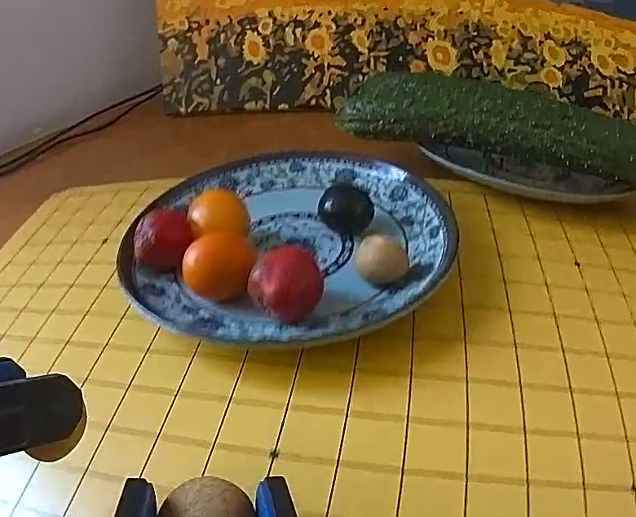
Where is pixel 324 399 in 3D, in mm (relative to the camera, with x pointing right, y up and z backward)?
(3, -54, -190)

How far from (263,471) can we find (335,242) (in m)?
0.135

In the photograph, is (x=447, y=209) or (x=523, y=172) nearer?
(x=447, y=209)

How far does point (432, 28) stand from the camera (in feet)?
1.346

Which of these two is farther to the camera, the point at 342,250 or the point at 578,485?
the point at 342,250

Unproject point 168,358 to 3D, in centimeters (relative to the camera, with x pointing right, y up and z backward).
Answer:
(-6.6, -4.4, -21.2)

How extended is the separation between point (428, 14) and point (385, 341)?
1.080ft

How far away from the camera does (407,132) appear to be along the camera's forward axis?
0.317m

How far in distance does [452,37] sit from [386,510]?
394 mm

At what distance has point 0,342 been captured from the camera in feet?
0.750

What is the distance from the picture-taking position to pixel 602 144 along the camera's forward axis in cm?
26.8

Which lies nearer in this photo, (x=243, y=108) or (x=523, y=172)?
(x=523, y=172)

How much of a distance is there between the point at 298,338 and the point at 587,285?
160 millimetres

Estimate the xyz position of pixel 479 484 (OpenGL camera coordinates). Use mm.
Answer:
(60, -74, -156)

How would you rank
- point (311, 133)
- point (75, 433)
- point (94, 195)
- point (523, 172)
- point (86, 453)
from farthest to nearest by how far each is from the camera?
point (311, 133)
point (94, 195)
point (523, 172)
point (86, 453)
point (75, 433)

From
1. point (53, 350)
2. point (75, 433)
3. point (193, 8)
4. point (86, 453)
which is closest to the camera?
point (75, 433)

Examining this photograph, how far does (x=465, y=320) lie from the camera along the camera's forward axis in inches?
8.75

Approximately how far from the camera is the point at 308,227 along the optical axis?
0.280 meters

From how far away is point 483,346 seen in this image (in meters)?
0.208

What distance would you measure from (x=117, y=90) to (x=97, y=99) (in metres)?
0.027

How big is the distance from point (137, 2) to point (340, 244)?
439 mm

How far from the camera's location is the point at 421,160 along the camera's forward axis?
1.192ft

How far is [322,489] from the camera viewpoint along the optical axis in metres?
0.158
